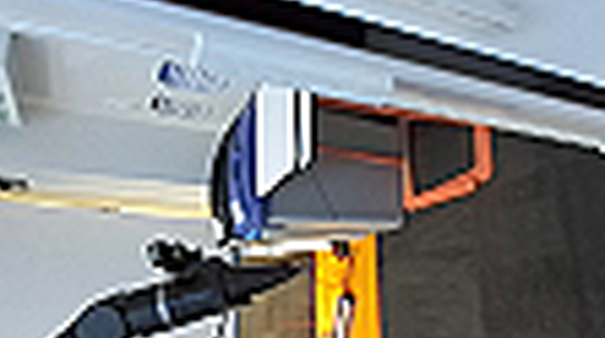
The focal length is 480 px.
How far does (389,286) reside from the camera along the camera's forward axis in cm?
202.0

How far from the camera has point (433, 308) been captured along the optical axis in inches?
67.77

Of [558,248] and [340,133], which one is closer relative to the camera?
[558,248]

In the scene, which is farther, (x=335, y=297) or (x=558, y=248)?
(x=335, y=297)

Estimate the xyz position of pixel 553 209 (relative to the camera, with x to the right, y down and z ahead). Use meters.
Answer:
(0.718, 0.117, 1.301)

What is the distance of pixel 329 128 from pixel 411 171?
41.4 centimetres

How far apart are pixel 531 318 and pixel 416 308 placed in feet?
1.841

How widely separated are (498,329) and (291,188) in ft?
2.826

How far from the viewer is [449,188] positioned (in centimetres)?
173.4

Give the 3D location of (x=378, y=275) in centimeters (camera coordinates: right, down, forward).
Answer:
(34.7, 48.1, 211.0)

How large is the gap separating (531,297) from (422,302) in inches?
20.70

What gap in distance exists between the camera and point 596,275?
1140mm

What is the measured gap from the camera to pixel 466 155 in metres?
1.684

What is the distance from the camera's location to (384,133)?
6.367ft

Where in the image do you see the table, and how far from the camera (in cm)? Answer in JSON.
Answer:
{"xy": [346, 177], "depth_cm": 186.0}

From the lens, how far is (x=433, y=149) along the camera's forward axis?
6.130ft

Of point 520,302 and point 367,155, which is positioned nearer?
point 520,302

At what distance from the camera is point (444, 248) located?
1.720 meters
